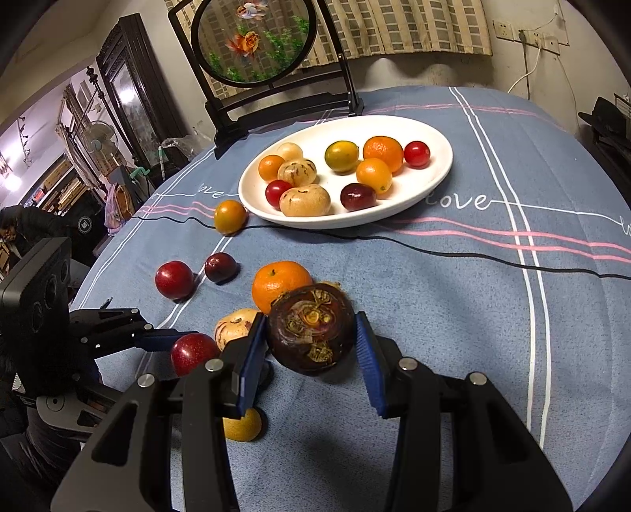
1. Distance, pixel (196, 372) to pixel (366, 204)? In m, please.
0.183 meters
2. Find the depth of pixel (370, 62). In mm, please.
789 millimeters
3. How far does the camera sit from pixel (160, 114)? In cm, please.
116.5 centimeters
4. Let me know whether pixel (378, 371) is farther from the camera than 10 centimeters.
nope
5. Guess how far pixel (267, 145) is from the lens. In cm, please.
43.0 centimeters
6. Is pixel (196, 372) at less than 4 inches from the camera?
yep
